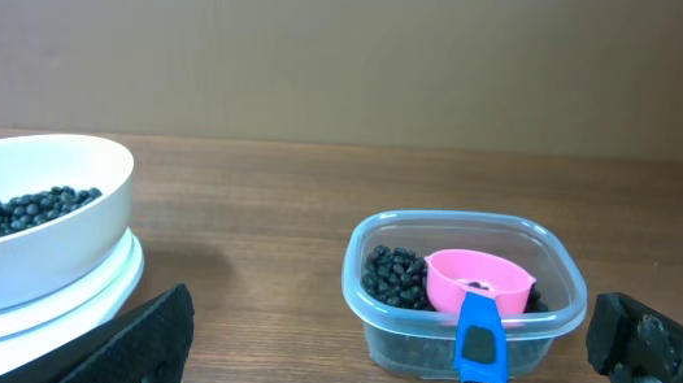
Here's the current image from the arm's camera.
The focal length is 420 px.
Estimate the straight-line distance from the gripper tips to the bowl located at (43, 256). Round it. About 27 centimeters.
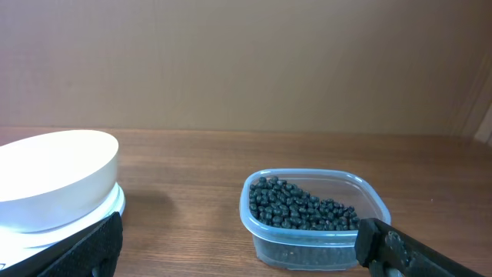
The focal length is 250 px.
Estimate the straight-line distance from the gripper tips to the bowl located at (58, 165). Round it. About 39 centimeters.
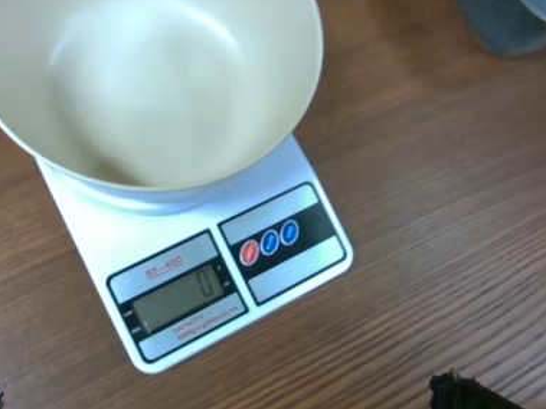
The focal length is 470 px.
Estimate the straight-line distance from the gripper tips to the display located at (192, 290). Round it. About 18 centimeters.
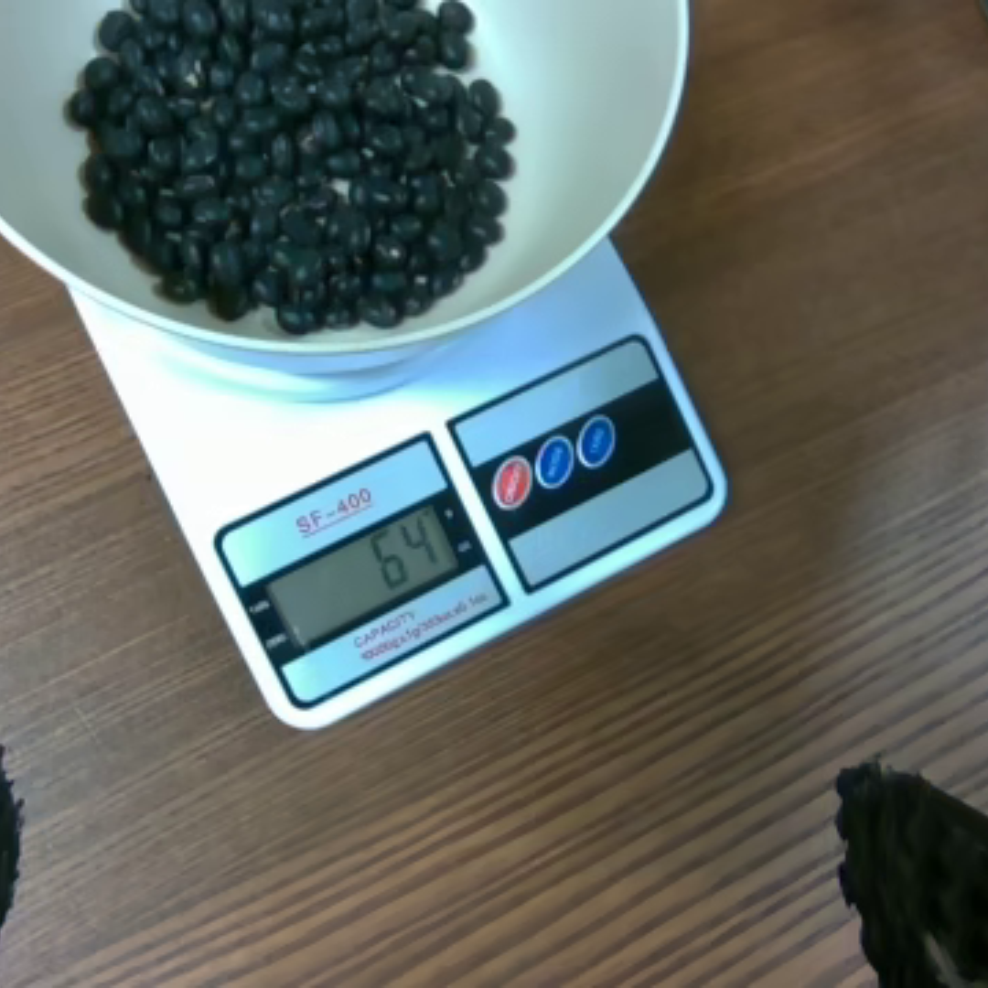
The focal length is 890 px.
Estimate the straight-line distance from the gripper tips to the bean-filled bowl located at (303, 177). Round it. About 19 centimeters.
